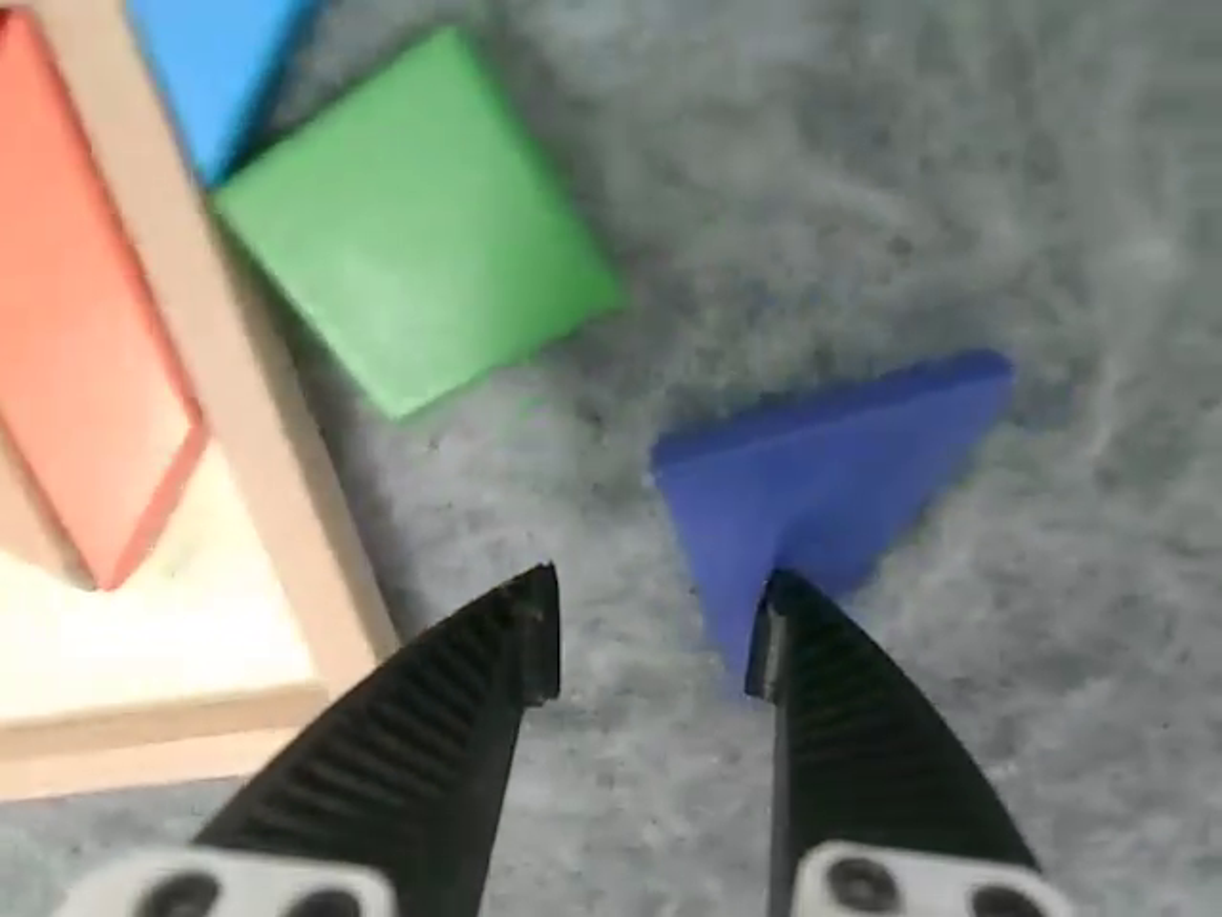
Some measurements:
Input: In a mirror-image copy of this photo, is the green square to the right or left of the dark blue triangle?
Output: right
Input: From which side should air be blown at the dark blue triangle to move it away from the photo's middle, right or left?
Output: left
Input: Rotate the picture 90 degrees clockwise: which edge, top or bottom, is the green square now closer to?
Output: top
